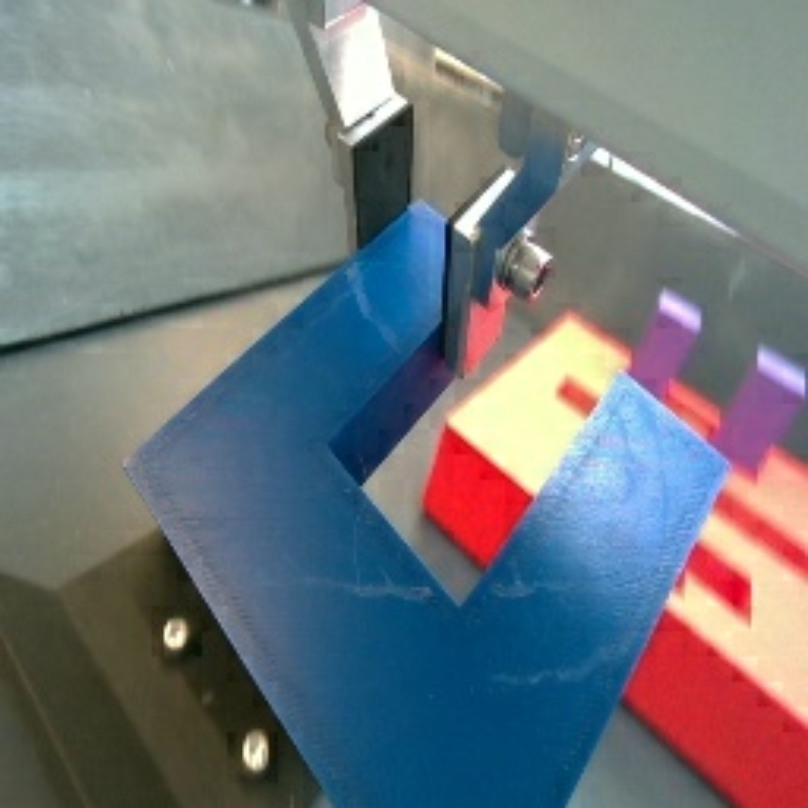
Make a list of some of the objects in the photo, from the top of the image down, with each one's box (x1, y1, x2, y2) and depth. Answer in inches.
purple plastic peg: [628, 290, 701, 398], 14.0 in
purple plastic peg: [713, 347, 805, 473], 13.0 in

